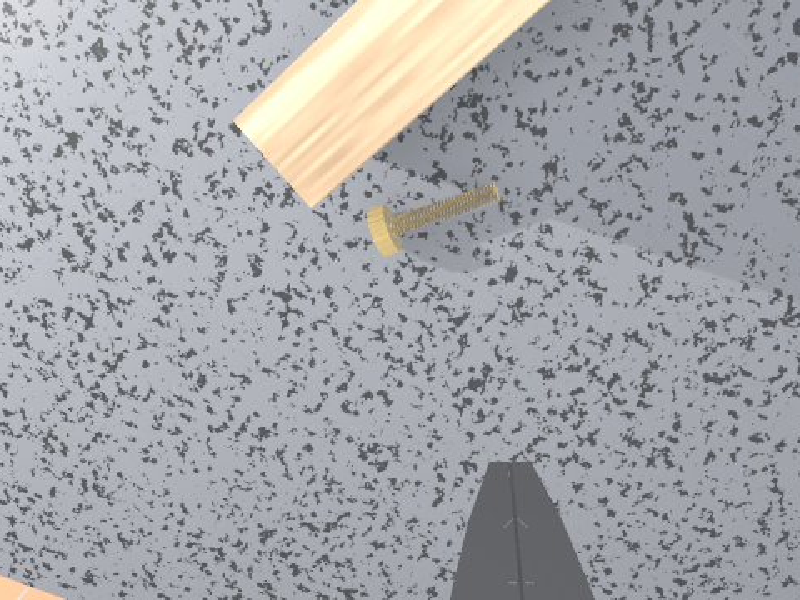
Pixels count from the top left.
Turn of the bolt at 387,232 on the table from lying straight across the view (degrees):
22
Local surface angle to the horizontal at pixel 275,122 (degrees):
0
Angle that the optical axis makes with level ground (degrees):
69
